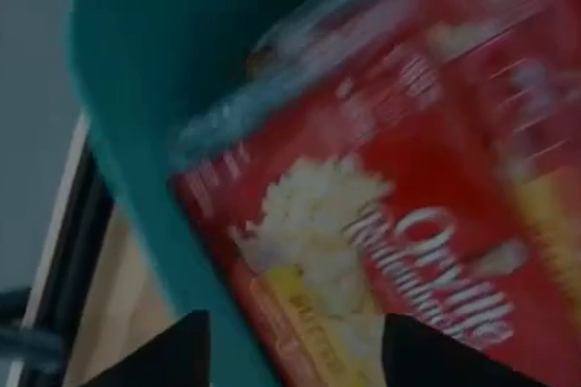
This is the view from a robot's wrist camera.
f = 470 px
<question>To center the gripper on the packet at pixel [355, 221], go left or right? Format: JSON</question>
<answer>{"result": "right"}</answer>
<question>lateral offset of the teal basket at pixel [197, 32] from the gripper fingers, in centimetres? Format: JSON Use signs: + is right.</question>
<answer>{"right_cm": -3.7}</answer>
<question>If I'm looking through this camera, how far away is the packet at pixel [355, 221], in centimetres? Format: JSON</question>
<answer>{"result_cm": 18.0}</answer>
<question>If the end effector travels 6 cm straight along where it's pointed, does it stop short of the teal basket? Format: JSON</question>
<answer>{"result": true}</answer>
